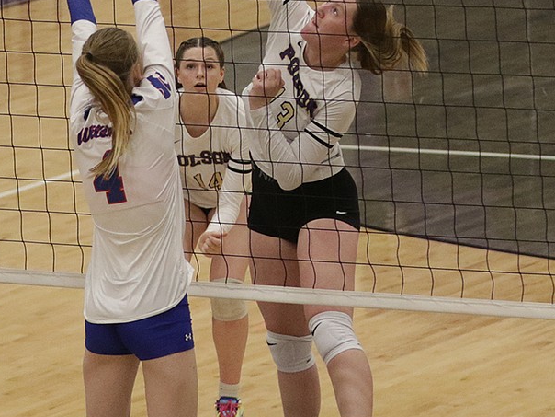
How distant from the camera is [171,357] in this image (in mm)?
9424

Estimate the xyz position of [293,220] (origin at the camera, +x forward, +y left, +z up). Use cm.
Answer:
(1080, -5, -4)

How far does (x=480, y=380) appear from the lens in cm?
1352

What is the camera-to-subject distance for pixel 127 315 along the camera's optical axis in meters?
9.38

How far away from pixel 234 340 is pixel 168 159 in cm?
299

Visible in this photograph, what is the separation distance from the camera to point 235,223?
11.3 meters

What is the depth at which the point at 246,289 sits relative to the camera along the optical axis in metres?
11.0

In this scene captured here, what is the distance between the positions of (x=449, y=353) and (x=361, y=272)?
73.8 inches

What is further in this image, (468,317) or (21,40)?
(21,40)

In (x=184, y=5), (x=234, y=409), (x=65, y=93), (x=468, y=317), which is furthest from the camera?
(x=184, y=5)

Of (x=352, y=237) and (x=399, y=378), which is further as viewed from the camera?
(x=399, y=378)

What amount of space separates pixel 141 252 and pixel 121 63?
517 mm

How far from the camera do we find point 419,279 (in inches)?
620

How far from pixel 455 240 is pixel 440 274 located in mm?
810

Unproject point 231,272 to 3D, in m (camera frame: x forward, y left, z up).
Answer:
(12.02, 0.16, -0.21)

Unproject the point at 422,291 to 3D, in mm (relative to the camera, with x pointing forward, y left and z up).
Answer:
(15336, -625, -357)

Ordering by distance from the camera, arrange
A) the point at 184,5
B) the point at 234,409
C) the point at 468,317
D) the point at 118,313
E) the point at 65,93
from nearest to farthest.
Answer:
the point at 118,313
the point at 234,409
the point at 468,317
the point at 65,93
the point at 184,5

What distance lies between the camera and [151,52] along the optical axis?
9.51 metres

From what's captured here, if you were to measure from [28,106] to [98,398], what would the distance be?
39.9 ft

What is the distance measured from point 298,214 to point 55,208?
7.29 metres

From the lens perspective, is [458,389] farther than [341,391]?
Yes

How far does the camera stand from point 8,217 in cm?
1782

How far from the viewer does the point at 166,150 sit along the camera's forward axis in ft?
30.9
